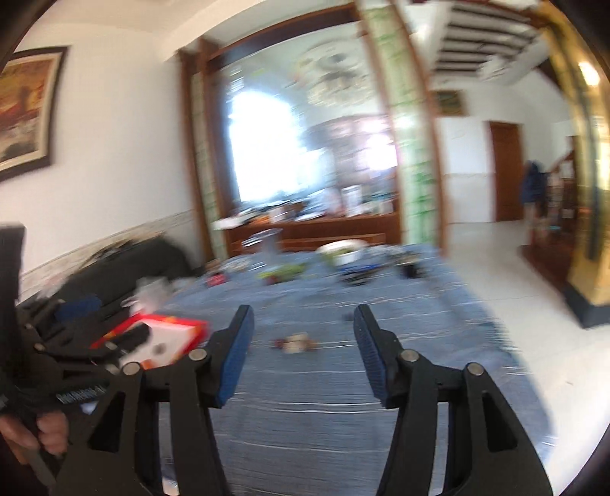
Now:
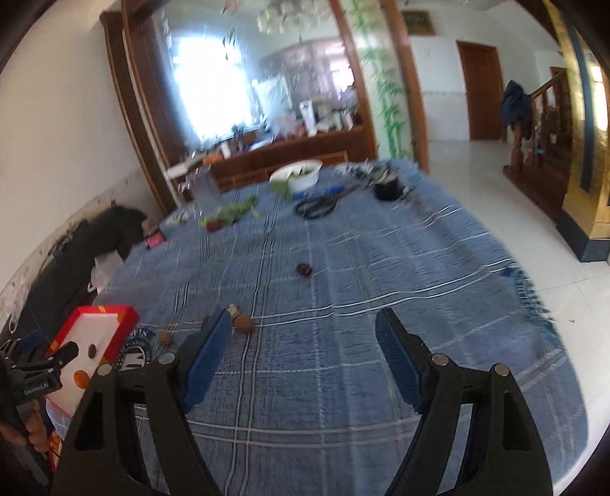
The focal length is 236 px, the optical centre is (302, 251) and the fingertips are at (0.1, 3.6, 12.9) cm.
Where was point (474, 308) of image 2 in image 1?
[460, 343]
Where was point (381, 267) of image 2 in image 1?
[402, 320]
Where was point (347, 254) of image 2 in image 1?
[379, 311]
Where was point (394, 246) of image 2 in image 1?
[412, 308]
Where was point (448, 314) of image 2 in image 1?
[443, 346]
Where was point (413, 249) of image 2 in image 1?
[425, 310]
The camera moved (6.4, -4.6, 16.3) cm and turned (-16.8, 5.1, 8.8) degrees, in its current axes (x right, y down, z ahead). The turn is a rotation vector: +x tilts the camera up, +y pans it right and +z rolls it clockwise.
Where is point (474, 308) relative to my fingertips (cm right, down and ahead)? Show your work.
In image 1: (460, 343)
Lens distortion: too large to triangulate
Depth: about 21.0 cm
Right of the camera: about 19.6 cm
Down from the camera: about 6.4 cm
From the fingertips = (right, down, depth) - fingertips = (19.6, 6.4, 21.0) - (0.1, 3.6, 12.9) = (19.5, 2.8, 8.1) cm
Between the fingers? no
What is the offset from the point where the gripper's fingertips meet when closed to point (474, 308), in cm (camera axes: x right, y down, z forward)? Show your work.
In image 1: (460, 343)
Lens distortion: too large to triangulate
Depth: about 21.1 cm
Right of the camera: about 19.7 cm
Down from the camera: about 6.4 cm
From the fingertips = (right, down, depth) - fingertips = (19.7, 6.4, 21.1) - (0.1, 3.6, 12.9) = (19.6, 2.8, 8.2) cm
Between the fingers? no
